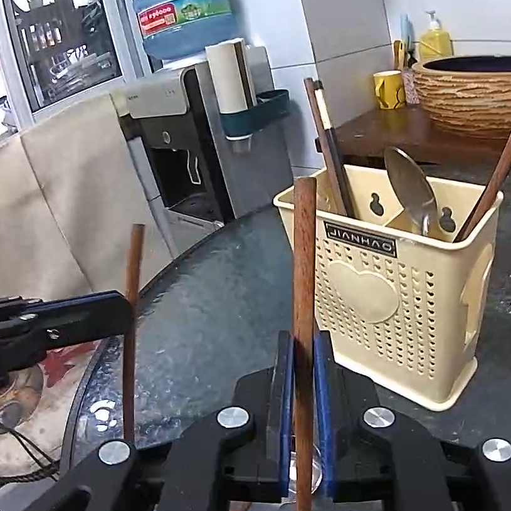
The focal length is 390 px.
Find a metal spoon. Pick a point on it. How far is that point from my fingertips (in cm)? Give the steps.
Where the fingertips would meet: at (304, 348), depth ≈ 12.9 cm
Metal spoon: at (407, 178), depth ≈ 23.6 cm
Ahead = object depth - fingertip depth = 23.6 - 12.9 = 10.7 cm
Right of the fingertips ≈ 6.6 cm
Down from the fingertips ≈ -7.7 cm
Straight-line distance = √(ahead² + right² + down²) = √(10.7² + 6.6² + (-7.7)²) = 14.7 cm
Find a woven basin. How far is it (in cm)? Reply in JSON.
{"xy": [473, 96], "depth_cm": 65.7}
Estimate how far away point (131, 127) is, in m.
1.055
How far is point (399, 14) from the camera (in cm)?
104.4
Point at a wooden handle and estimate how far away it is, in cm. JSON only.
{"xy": [302, 328], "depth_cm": 12.2}
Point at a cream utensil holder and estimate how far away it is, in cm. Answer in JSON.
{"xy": [400, 300], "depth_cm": 23.0}
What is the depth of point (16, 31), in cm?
75.4
